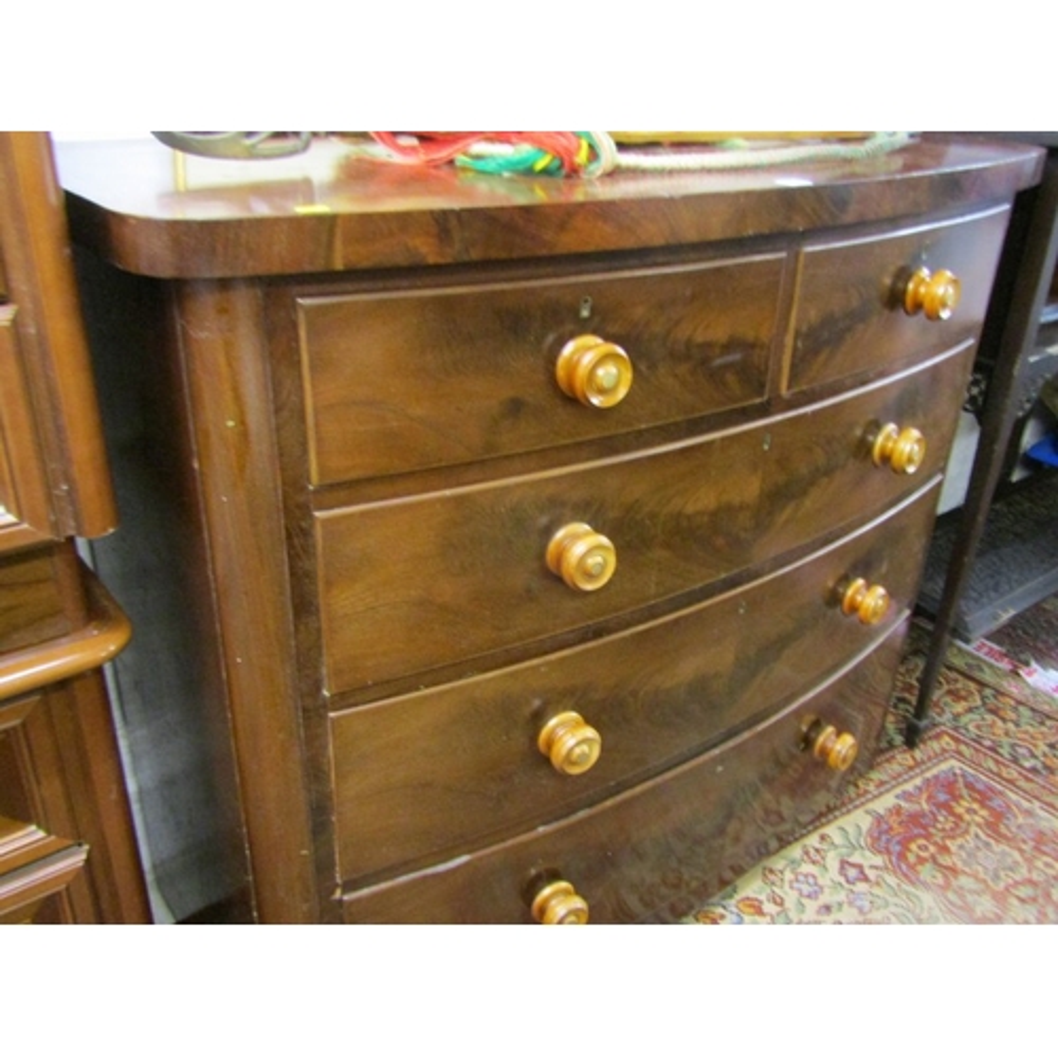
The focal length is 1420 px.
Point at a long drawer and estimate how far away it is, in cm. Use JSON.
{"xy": [640, 523], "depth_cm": 159.8}
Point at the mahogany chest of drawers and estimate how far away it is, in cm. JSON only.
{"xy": [530, 506], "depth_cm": 149.1}
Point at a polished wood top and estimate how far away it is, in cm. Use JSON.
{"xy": [481, 206], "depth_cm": 131.0}
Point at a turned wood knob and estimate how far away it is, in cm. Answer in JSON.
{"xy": [593, 371], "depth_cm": 141.4}
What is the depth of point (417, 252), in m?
1.290
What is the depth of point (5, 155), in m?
1.166
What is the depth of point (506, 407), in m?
1.423
